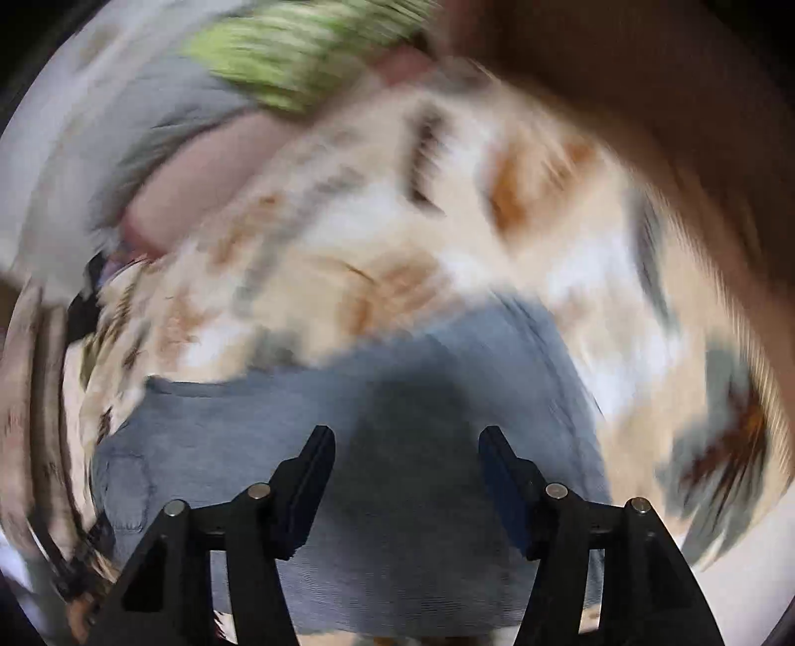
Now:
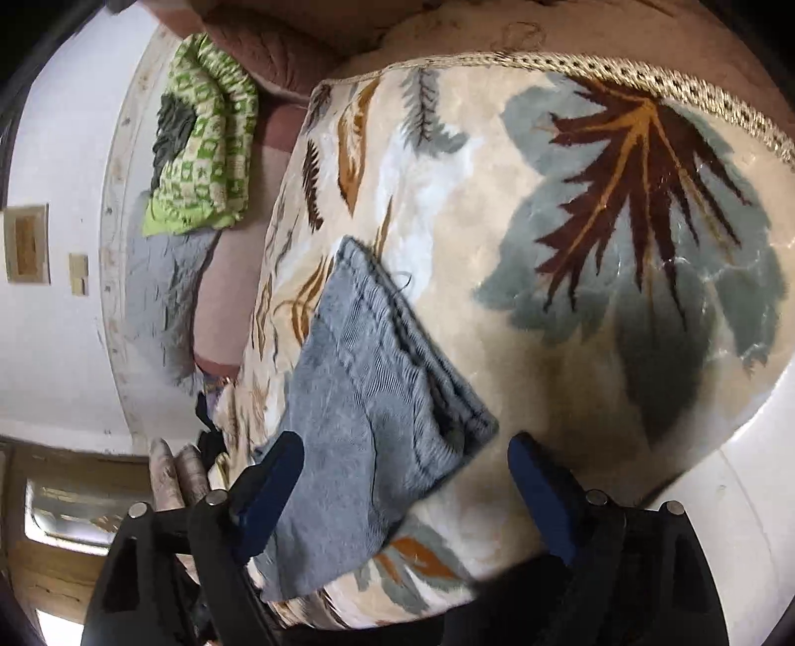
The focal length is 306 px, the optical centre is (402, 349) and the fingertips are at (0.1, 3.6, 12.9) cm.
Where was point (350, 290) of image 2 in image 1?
[533, 369]
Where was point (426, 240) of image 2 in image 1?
[626, 387]
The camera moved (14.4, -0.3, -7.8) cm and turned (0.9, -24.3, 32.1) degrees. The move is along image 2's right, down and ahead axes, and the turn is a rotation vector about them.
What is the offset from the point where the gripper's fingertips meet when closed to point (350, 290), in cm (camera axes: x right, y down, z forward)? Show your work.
Match in image 1: (533, 369)
Lens distortion: small
With the camera's turn undone = (533, 369) rotated by (-0.9, 24.3, -32.1) degrees = (714, 239)
Disparity in x = 714 - 350 = 364 px
Pixels from centre = 714 - 402 = 312 px
Depth = (focal length * move right - pixels from centre * move ahead) / disparity = (306 * 14.4 - 312 * (-7.8)) / 364 = (4406.4 - (-2433.6)) / 364 = 6840 / 364 = 18.8 cm
Right of the camera = (x - centre x) * depth / focal length = (350 - 402) * 18.8 / 306 = -3.2 cm
Down from the camera = (y - centre y) * depth / focal length = (290 - 349) * 18.8 / 306 = -3.6 cm
Offset = (right, down, depth) - fingertips = (-3.2, -3.6, 18.8) - (0.1, 3.6, 12.9) = (-3.3, -7.2, 5.9) cm
If I closed now, would that point be between the fingertips? no
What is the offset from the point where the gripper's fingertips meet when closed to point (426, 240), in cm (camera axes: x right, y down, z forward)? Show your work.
Match in image 1: (626, 387)
Lens distortion: too large to triangulate
Depth ~ 15.2 cm
Right of the camera ~ 1.2 cm
Down from the camera ~ -5.7 cm
Offset = (right, down, depth) - fingertips = (1.2, -5.7, 15.2) - (0.1, 3.6, 12.9) = (1.1, -9.3, 2.3) cm
If I closed now, would that point be between the fingertips? no
